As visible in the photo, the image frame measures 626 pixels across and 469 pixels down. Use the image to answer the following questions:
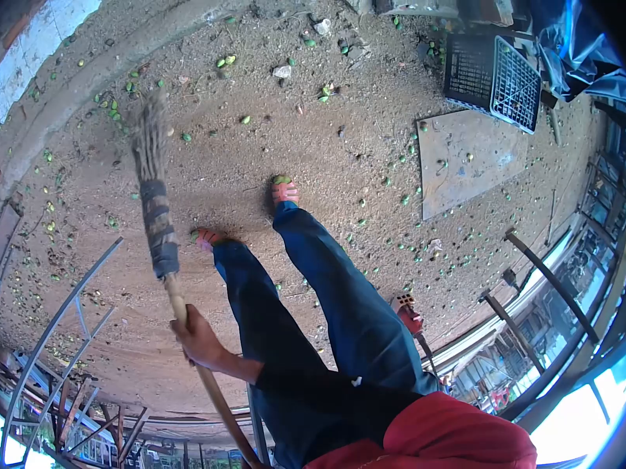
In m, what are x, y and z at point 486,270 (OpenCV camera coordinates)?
(1.628, 0.324, 1.789)

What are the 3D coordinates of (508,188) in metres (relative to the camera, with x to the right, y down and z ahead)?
(1.423, -0.332, 1.279)

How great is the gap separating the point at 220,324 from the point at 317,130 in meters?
1.156

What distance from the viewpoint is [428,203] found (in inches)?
44.04

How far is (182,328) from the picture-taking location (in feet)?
1.125

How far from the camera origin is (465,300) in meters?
1.997

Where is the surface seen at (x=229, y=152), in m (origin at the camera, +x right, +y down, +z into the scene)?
(-0.290, -0.292, 0.780)

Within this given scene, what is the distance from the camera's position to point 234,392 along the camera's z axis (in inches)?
76.74

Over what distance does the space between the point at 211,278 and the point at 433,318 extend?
192.8 cm

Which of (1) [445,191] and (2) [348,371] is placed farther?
(1) [445,191]

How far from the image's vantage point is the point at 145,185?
418 millimetres

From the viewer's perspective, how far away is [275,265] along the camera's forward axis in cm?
111.4

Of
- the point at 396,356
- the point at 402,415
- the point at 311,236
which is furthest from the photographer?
the point at 311,236

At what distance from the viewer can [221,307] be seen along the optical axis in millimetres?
1171

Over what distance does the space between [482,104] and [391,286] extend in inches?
45.27

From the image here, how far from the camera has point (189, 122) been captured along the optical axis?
2.206 ft

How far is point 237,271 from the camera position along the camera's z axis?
80.3 cm

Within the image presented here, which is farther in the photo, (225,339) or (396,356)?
(225,339)

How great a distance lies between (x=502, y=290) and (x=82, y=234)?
13.277 feet

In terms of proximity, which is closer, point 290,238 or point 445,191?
point 290,238

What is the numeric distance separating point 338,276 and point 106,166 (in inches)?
35.82

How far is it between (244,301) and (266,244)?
0.371 metres

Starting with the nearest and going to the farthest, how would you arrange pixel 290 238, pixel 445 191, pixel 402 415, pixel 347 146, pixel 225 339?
1. pixel 402 415
2. pixel 290 238
3. pixel 347 146
4. pixel 445 191
5. pixel 225 339
